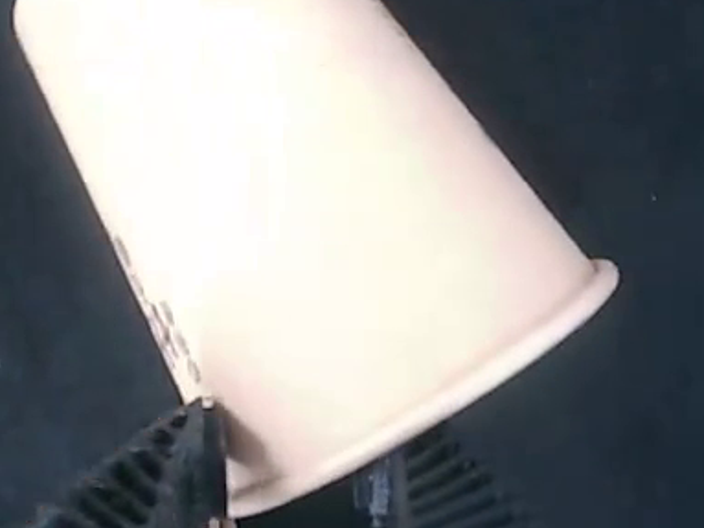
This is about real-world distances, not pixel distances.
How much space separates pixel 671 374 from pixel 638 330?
0.038 ft

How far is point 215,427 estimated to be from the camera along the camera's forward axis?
0.399 feet

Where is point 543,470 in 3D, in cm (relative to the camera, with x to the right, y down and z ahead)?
(4.0, 4.3, 17.8)

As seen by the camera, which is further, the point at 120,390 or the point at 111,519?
the point at 120,390

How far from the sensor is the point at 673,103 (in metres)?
0.165

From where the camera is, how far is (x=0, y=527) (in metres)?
0.180

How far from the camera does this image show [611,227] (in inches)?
6.66

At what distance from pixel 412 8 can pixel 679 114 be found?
5.4cm

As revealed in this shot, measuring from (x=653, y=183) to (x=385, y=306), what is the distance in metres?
0.081

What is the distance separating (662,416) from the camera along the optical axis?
0.579ft

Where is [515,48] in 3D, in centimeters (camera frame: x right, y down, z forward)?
(3.1, -4.1, 16.3)

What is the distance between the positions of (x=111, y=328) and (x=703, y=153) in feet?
0.401

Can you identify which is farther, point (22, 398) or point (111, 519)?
point (22, 398)

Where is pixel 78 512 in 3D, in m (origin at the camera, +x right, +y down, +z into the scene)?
(-0.033, 0.030, 0.098)

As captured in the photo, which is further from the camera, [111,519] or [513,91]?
[513,91]

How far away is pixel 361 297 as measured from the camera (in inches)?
4.38

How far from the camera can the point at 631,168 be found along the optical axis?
0.167 meters

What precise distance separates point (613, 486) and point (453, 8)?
0.103m

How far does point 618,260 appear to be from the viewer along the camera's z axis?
171mm

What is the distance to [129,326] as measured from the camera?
172 millimetres

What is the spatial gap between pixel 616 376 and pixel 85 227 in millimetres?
113
